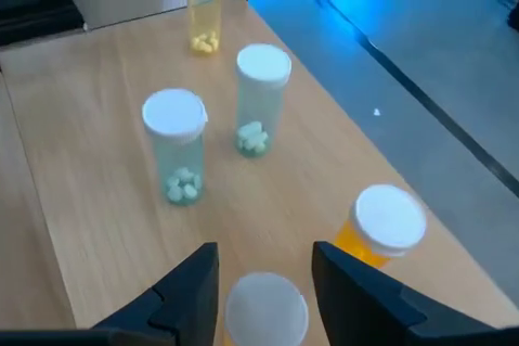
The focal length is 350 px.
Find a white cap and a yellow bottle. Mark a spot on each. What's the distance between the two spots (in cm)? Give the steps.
White cap: pixel (388, 216), depth ~ 12.7 cm
Yellow bottle: pixel (210, 22), depth ~ 24.1 cm
Offset across the image ~ 14.6 cm
Depth offset = 24.1 - 12.7 = 11.4 cm
Straight-line distance = sqrt(offset across the image**2 + depth offset**2) = sqrt(14.6**2 + 11.4**2) = 18.5 cm
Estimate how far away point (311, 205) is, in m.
0.20
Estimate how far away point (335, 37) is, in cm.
192.3
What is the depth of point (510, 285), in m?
1.25
